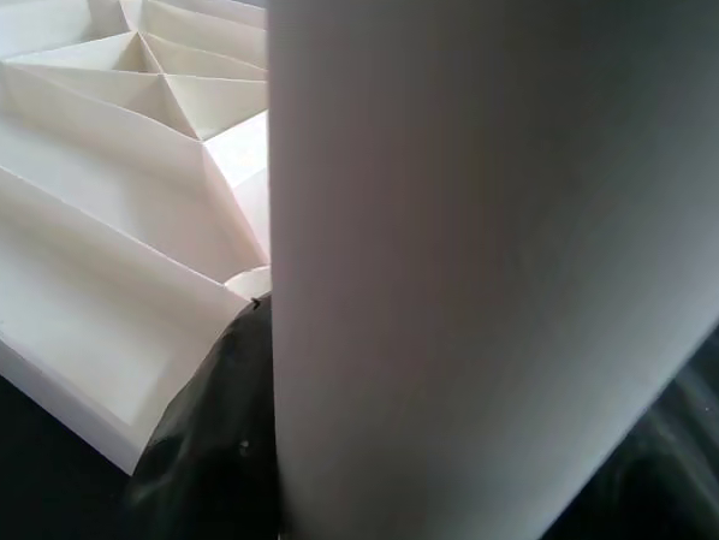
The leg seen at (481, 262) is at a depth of 0.050 m.
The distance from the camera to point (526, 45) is 0.040 m.
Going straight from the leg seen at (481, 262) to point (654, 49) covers 0.023 m.
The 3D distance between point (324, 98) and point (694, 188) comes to 0.037 m.
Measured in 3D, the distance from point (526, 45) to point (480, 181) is 0.012 m.
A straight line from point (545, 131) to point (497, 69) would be 0.007 m long.
